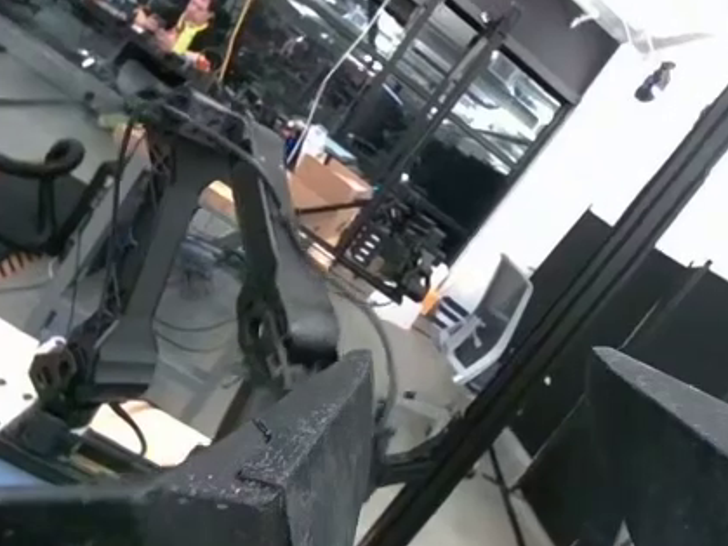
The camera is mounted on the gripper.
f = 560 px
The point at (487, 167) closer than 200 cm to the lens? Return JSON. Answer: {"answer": false}
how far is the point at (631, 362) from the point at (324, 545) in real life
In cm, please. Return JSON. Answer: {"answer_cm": 5.9}
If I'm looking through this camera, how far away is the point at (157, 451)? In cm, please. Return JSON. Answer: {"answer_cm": 72.2}
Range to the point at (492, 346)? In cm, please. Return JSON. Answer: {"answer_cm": 292.5}
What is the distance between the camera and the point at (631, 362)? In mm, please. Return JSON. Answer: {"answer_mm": 94}
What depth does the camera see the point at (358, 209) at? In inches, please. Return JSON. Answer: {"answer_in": 86.2}
